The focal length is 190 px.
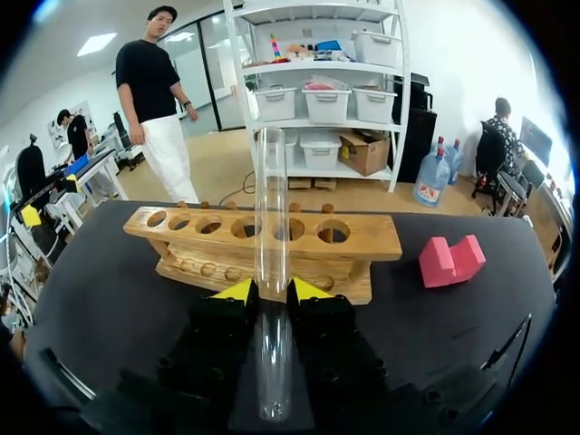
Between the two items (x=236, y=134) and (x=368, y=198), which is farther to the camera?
(x=236, y=134)

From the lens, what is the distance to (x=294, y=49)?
920mm

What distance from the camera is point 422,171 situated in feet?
3.865

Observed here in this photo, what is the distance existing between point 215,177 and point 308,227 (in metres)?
1.977

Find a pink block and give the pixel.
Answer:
(450, 259)

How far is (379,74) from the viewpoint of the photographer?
3.880 feet

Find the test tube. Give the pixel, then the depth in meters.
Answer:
[270, 273], 0.109 meters

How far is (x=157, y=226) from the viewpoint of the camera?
143 mm

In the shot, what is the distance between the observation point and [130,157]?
256.9cm

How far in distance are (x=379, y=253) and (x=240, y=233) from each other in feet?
0.312

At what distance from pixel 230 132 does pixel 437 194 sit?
307.3 centimetres

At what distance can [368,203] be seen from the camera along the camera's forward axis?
4.431ft

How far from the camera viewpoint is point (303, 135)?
56.58 inches

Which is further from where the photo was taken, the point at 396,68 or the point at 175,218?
the point at 396,68

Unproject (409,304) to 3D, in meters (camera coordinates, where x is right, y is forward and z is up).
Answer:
(0.131, 0.142, -0.094)

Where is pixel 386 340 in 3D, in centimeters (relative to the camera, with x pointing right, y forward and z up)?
(9.7, 12.2, -11.6)

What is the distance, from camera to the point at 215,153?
2420mm

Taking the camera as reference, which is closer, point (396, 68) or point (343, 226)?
point (343, 226)

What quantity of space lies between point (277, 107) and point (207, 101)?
99.45 inches
